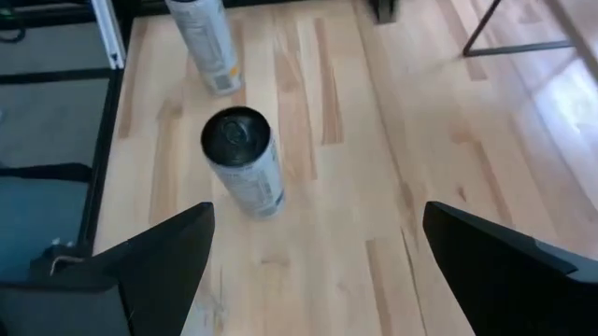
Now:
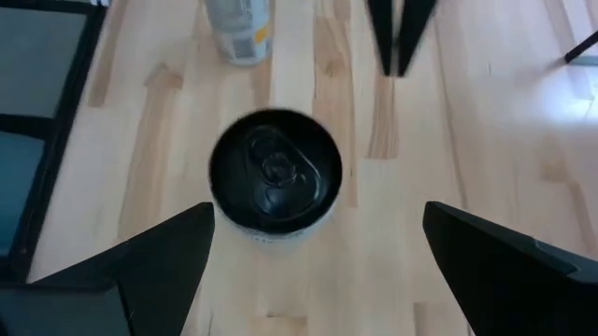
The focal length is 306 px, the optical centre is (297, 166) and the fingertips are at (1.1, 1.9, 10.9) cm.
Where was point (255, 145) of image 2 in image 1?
[223, 127]
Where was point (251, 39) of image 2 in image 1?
[227, 75]
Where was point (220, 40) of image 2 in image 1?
[206, 79]
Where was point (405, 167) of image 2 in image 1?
[351, 147]
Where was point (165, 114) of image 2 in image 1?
[173, 137]
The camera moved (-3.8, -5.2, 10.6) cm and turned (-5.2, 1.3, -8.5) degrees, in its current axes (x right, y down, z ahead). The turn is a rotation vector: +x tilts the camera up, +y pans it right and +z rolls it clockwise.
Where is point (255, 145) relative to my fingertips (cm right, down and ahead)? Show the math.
Match in image 1: (223, 127)
Lens distortion: small
Corrected for the turn = (223, 127) rotated by (5.2, -1.3, 8.5) degrees = (223, 87)
Disparity in y = 87 - 145 = -58 px
Pixels from centre = 87 - 166 = -79 px
Depth = (focal length × move down - pixels from centre × move ahead) / disparity = (306 × (-5.2) - (-79) × 10.6) / (-58) = (-1591.2 - (-837.4)) / (-58) = -753.8 / (-58) = 13.0 cm
Right of the camera = (x - centre x) × depth / focal length = (255 - 297) × 13.0 / 306 = -1.8 cm
Down from the camera = (y - centre y) × depth / focal length = (145 - 166) × 13.0 / 306 = -0.9 cm
Offset = (right, down, depth) - fingertips = (-1.8, -0.9, 13.0) - (1.1, 1.9, 10.9) = (-2.9, -2.8, 2.1) cm
If I closed now, would that point be between the fingertips? no
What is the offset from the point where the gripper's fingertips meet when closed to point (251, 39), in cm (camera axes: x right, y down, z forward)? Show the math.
Match in image 1: (227, 75)
Lens distortion: small
Corrected for the turn = (227, 75) rotated by (5.2, -1.3, 8.5) degrees = (234, 33)
Disparity in x = 234 - 251 = -17 px
Pixels from centre = 234 - 297 = -63 px
Depth = (focal length × move right - pixels from centre × move ahead) / disparity = (306 × (-3.8) - (-63) × 10.6) / (-17) = (-1162.8 - (-667.8)) / (-17) = -495 / (-17) = 29.1 cm
Right of the camera = (x - centre x) × depth / focal length = (251 - 297) × 29.1 / 306 = -4.4 cm
Down from the camera = (y - centre y) × depth / focal length = (39 - 166) × 29.1 / 306 = -12.1 cm
Offset = (right, down, depth) - fingertips = (-4.4, -12.1, 29.1) - (1.1, 1.9, 10.9) = (-5.5, -14.0, 18.2) cm
If I closed now, would that point be between the fingertips? no
